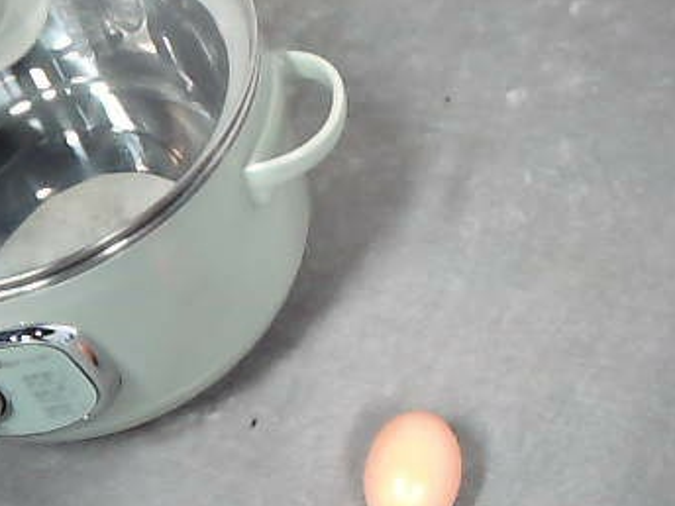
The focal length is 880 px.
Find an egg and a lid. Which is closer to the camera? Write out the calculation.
Egg: pixel (413, 471), depth ≈ 38.2 cm
Lid: pixel (2, 104), depth ≈ 47.1 cm
Depths: 38.2 < 47.1
Closer: egg
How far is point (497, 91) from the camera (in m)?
0.53
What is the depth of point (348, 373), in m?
0.45
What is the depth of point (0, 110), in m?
0.47
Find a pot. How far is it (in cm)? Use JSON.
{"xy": [20, 163], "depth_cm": 49.1}
